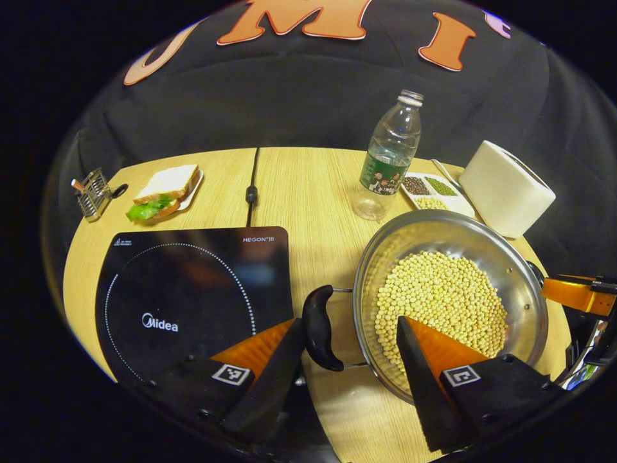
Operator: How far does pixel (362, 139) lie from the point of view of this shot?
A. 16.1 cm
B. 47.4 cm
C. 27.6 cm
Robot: B
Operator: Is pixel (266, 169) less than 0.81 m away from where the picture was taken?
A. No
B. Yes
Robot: B
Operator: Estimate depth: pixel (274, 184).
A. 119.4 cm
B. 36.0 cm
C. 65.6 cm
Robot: B
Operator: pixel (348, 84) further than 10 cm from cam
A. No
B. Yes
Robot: B
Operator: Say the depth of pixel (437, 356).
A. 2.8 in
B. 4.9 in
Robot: A
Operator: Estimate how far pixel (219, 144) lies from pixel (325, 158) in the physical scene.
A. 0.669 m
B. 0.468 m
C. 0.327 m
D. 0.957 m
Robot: C
